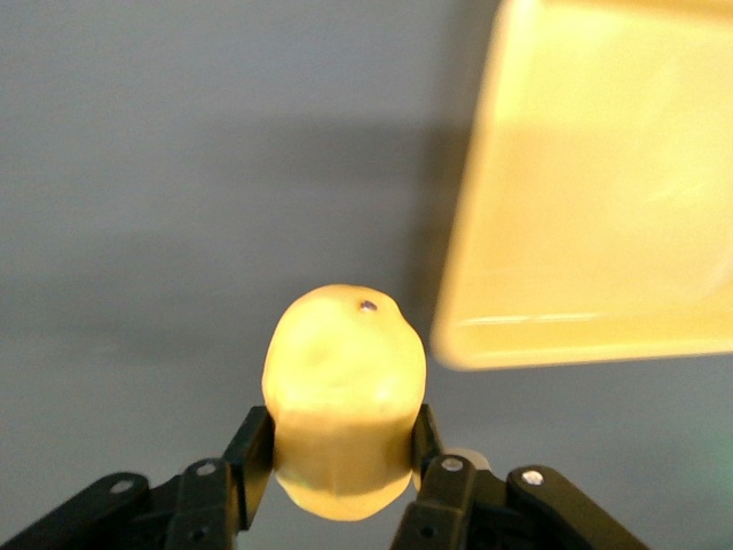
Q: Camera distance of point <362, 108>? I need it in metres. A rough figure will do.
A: 0.25m
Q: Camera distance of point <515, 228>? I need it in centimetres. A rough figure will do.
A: 30cm
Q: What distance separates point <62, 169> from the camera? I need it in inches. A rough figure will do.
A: 9in
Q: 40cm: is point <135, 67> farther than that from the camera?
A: Nope
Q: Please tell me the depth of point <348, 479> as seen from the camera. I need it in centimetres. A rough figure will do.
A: 14cm
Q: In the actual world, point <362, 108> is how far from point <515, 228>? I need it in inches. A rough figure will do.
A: 5in
